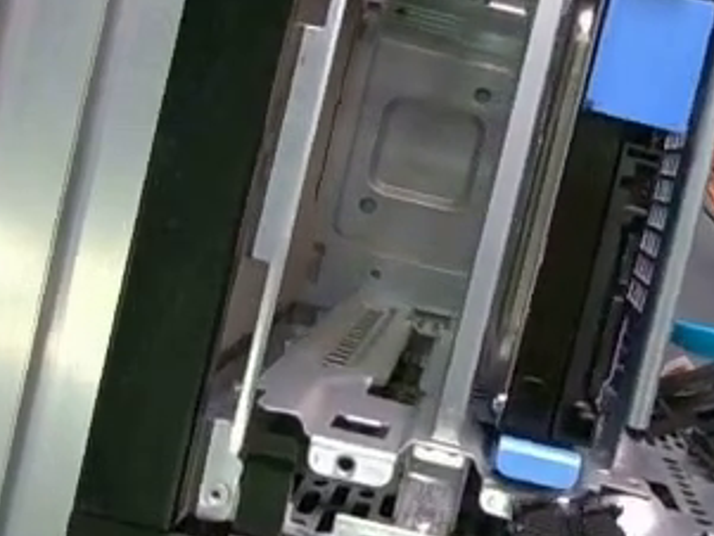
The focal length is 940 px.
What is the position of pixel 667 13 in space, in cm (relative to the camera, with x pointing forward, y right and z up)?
(17.6, 6.1, 5.0)

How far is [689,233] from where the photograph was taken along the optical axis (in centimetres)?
19.2

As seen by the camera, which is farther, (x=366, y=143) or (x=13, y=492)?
(x=13, y=492)

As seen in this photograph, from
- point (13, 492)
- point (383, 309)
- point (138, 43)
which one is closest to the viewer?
point (383, 309)

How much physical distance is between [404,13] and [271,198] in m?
0.179

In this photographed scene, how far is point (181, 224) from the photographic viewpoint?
17.8 centimetres

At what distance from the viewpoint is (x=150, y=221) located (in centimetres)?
17.9

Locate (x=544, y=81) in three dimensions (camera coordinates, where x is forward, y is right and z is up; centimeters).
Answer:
(18.6, 3.8, 3.8)

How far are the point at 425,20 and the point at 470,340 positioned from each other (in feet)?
0.585

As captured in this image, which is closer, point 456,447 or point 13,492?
point 456,447

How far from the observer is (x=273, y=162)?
18.1 centimetres

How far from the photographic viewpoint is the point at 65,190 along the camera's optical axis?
1.208 ft

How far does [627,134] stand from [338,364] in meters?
0.099

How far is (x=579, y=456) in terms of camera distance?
0.190 meters

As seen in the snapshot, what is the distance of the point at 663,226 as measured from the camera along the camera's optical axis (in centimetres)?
18.9

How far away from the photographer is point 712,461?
29.7 centimetres

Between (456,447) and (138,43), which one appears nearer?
(456,447)

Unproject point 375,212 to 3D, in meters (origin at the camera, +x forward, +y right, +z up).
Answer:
(0.349, 0.008, 0.021)

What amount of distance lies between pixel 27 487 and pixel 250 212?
0.250m

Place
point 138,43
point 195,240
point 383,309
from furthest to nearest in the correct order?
1. point 138,43
2. point 383,309
3. point 195,240

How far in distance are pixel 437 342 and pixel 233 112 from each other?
150 millimetres

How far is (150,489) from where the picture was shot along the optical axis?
0.187m

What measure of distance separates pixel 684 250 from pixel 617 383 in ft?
0.103
